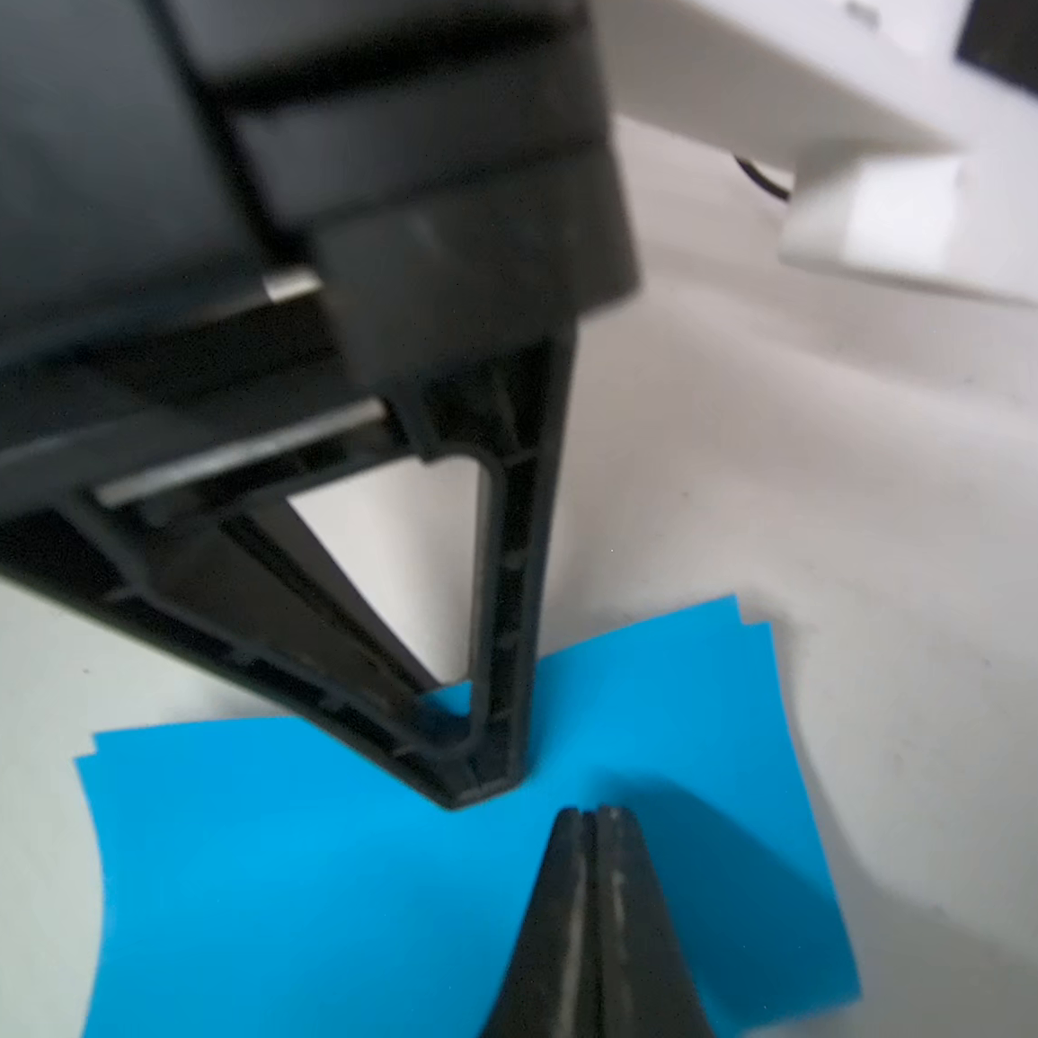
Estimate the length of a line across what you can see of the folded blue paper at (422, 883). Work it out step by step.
Actual span ≈ 12.2 cm
Endpoints: (100, 954), (809, 800)
Span in pixels = √((809 − 100)² + (954 − 800)²) = 726 px
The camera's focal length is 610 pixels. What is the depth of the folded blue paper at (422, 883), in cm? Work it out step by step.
Distance from the camera = focal length × actual span / span in pixels = 610 × 12.2 / 726 = 10.3 cm
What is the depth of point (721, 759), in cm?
10.7
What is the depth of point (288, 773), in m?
0.114
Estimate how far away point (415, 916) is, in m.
0.101
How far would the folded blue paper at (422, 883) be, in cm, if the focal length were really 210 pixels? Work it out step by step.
Distance from the camera = focal length × actual span / span in pixels = 210 × 12.2 / 726 = 3.5 cm
